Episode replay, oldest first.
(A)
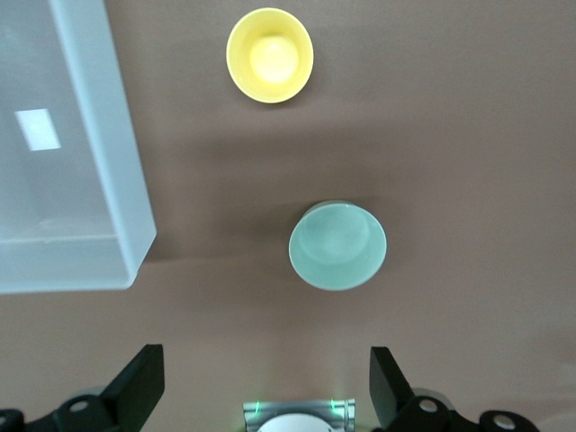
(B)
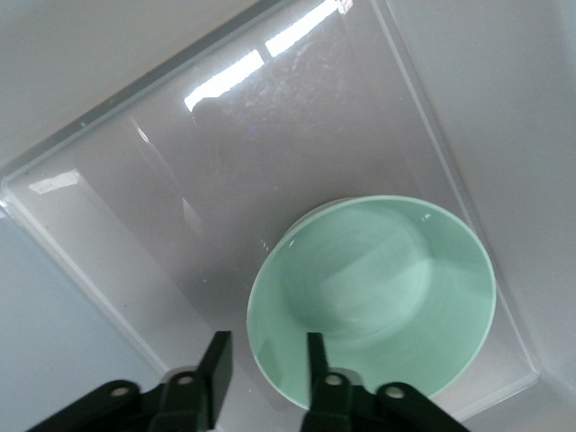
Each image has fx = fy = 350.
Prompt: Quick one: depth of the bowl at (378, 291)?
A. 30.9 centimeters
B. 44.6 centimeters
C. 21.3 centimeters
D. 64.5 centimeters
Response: C

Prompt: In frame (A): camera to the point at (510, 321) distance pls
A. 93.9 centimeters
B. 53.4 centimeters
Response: B

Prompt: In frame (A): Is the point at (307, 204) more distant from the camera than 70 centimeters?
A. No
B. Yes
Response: A

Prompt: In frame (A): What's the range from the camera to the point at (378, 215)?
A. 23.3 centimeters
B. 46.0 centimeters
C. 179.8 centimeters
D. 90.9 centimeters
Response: B

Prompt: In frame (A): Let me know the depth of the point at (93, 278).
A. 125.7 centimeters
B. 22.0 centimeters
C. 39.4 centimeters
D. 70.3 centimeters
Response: C

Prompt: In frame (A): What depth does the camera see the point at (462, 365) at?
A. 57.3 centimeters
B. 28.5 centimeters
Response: A

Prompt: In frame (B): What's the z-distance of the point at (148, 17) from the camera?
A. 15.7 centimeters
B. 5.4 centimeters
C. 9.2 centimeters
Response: A

